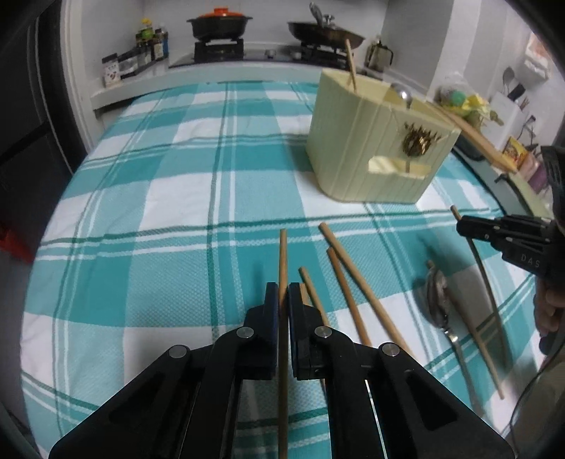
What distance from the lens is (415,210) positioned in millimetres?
251

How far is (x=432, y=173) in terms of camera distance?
0.22m

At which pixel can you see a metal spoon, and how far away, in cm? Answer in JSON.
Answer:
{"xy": [438, 296], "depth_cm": 15.6}

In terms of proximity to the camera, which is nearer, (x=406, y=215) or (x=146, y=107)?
(x=406, y=215)

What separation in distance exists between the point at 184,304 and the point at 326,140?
0.689ft

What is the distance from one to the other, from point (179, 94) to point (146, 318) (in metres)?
0.52

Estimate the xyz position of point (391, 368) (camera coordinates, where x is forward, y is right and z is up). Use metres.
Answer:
(0.051, 0.034, -0.042)

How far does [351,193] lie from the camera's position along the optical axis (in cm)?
23.0

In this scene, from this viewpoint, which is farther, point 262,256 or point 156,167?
point 156,167

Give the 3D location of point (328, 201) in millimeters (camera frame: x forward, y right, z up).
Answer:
(239, 53, 37)

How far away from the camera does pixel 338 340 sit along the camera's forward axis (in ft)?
0.22

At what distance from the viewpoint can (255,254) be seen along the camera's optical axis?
7.40 inches

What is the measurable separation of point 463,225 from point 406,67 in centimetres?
103.5

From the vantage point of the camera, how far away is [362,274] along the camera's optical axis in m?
0.19

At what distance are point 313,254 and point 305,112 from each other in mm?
324

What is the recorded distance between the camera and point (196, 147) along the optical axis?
0.28 metres

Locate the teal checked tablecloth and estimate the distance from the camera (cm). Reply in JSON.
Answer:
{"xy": [176, 197], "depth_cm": 21.7}

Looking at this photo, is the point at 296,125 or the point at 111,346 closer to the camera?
the point at 111,346

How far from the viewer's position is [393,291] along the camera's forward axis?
0.583 feet
